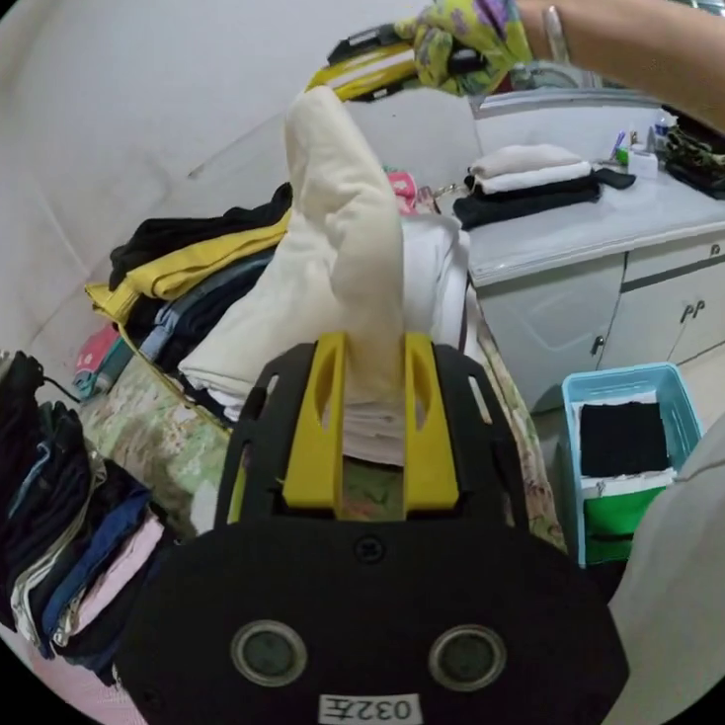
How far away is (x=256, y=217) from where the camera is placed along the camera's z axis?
388 millimetres

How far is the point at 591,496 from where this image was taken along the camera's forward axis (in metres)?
0.577

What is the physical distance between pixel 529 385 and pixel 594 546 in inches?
21.84

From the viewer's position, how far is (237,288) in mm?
356

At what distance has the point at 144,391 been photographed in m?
0.773

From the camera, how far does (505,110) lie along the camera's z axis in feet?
1.947

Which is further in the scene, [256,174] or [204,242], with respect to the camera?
[256,174]

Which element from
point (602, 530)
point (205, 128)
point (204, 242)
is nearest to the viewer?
point (204, 242)

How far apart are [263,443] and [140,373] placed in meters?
1.178

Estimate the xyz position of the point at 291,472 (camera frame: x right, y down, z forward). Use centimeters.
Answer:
(-1.9, 2.9, 7.1)

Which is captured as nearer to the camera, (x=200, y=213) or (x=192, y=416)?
(x=192, y=416)

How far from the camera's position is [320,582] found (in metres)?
0.045

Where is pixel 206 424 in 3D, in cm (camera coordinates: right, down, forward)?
(-32.2, 13.2, 52.8)

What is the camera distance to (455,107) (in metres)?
0.617

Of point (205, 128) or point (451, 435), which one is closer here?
point (451, 435)

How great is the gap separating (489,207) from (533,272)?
0.228 metres

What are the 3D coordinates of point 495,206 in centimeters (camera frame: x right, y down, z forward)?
(33.0, -38.5, 57.8)

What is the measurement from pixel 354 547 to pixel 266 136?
1110 millimetres

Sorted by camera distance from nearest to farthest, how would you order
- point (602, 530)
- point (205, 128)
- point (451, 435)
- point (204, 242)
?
point (451, 435) → point (204, 242) → point (602, 530) → point (205, 128)

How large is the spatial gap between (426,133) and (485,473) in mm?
1016

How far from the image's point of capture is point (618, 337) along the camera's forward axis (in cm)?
62.7

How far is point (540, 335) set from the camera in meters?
0.655

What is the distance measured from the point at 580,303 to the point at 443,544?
0.752 meters
